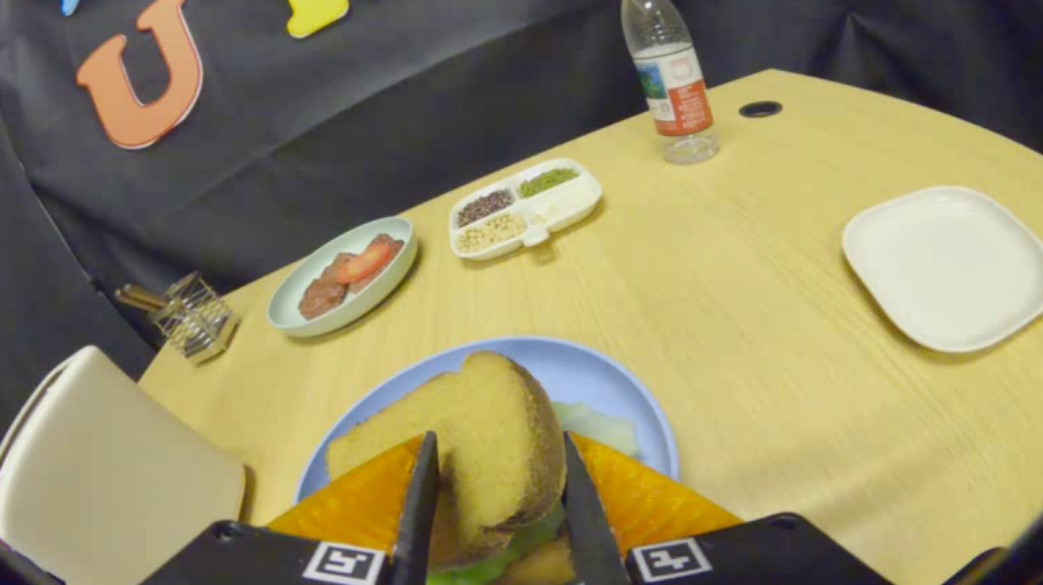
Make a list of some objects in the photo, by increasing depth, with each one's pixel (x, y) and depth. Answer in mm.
white divided tray: [554, 209], 427 mm
metal wire basket: [194, 319], 445 mm
light green bowl: [283, 312], 447 mm

